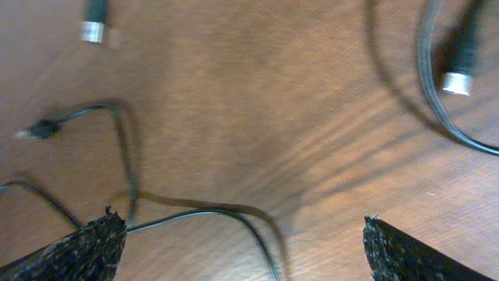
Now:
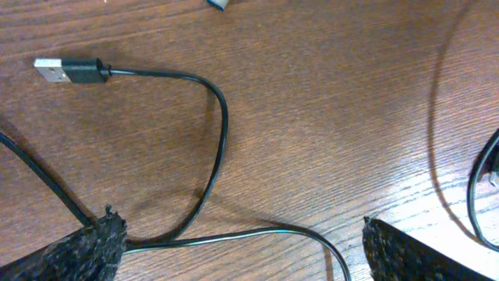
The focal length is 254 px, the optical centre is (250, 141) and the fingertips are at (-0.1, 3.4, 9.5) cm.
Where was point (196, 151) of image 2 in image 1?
[121, 161]
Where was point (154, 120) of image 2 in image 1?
[92, 147]
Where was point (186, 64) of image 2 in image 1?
[95, 96]
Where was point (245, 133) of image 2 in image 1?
[148, 134]
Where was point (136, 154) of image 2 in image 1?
[89, 175]
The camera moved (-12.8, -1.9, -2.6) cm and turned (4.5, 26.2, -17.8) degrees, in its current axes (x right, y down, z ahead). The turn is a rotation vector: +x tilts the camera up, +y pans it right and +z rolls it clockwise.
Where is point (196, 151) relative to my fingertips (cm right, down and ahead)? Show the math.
Same point in image 1: (121, 161)
Lens distortion: small
Without the rotation = (121, 161) rotated by (-4.5, -26.2, 17.8) degrees = (-91, 111)
Parallax in x = -91 - 196 = -287 px
Pixels from centre = -91 - 250 = -341 px
Depth = (focal length × move right - pixels from centre × move ahead) / parallax = (254 × (-12.8) - (-341) × (-2.6)) / (-287) = (-3251.2 - 886.6) / (-287) = -4137.8 / (-287) = 14.4 cm
Right of the camera = (x - centre x) × depth / focal length = (196 - 250) × 14.4 / 254 = -3.1 cm
Down from the camera = (y - centre y) × depth / focal length = (151 - 141) × 14.4 / 254 = 0.6 cm
From the fingertips = (right, down, depth) - fingertips = (-3.1, 0.6, 14.4) - (-0.1, 3.4, 9.5) = (-3.0, -2.8, 4.9) cm
Would the fingertips close on that exact spot? no
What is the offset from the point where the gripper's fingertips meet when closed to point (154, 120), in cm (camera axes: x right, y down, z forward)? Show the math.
Same point in image 1: (92, 147)
Lens distortion: small
Without the rotation = (92, 147) rotated by (-4.5, -26.2, 17.8) degrees = (-146, 74)
Parallax in x = -146 - 154 = -300 px
Pixels from centre = -146 - 250 = -396 px
Depth = (focal length × move right - pixels from centre × move ahead) / parallax = (254 × (-12.8) - (-396) × (-2.6)) / (-300) = (-3251.2 - 1029.6) / (-300) = -4280.8 / (-300) = 14.3 cm
Right of the camera = (x - centre x) × depth / focal length = (154 - 250) × 14.3 / 254 = -5.4 cm
Down from the camera = (y - centre y) × depth / focal length = (120 - 141) × 14.3 / 254 = -1.2 cm
From the fingertips = (right, down, depth) - fingertips = (-5.4, -1.2, 14.3) - (-0.1, 3.4, 9.5) = (-5.3, -4.6, 4.8) cm
Would the fingertips close on that exact spot? no
